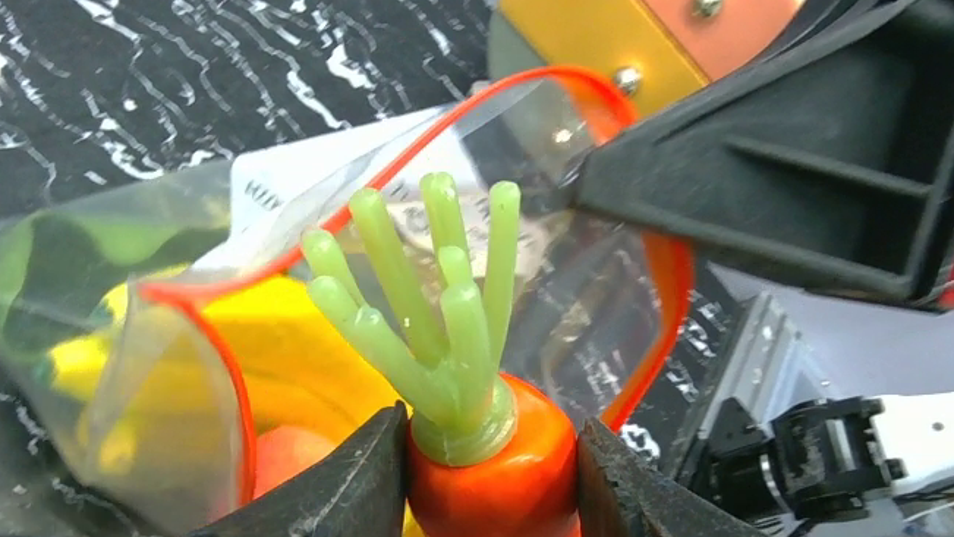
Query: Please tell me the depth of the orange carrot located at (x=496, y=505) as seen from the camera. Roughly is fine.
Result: ~128 mm
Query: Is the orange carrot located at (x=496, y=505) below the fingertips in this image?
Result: yes
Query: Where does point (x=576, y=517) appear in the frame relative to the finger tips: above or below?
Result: below
